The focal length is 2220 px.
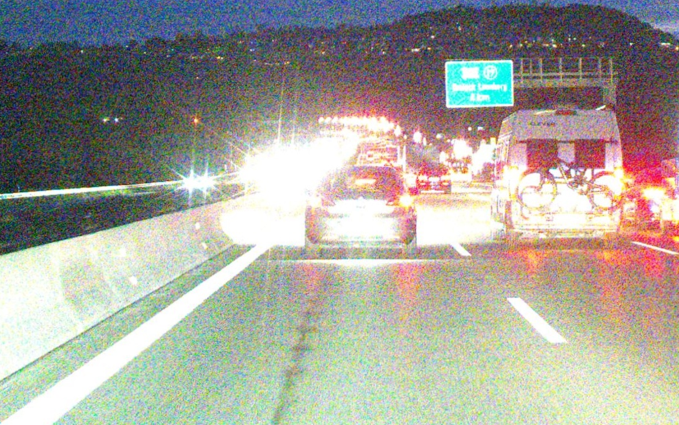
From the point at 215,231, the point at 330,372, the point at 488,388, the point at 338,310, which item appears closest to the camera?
the point at 488,388

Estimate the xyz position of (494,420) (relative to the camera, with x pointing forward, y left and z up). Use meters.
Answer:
(12.96, -0.91, -1.21)

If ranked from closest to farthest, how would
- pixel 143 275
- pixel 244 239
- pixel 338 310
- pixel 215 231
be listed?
pixel 338 310 → pixel 143 275 → pixel 215 231 → pixel 244 239

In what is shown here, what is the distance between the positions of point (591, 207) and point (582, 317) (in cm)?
1644

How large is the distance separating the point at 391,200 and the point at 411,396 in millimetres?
19146

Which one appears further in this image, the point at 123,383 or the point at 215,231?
the point at 215,231

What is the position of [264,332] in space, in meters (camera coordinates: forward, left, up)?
(19.36, 0.66, -1.04)

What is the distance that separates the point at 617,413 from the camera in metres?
13.4

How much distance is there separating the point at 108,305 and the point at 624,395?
7627mm

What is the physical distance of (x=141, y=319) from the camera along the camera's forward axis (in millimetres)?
21002

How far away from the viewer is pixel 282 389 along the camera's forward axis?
14.7m

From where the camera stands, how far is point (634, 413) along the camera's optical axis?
1336 cm

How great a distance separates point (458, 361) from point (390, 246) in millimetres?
17069

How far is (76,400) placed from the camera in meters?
14.1

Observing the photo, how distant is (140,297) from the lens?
22.9 metres

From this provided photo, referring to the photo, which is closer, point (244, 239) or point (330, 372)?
point (330, 372)

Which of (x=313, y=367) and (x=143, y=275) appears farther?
(x=143, y=275)

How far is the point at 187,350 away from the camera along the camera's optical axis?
1771 centimetres

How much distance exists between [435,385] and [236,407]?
6.12ft

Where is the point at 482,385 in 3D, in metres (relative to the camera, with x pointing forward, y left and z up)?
(14.98, -0.97, -1.16)

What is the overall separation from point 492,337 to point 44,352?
13.9 feet

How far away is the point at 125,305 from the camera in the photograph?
70.8 ft

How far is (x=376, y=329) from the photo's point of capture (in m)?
20.0
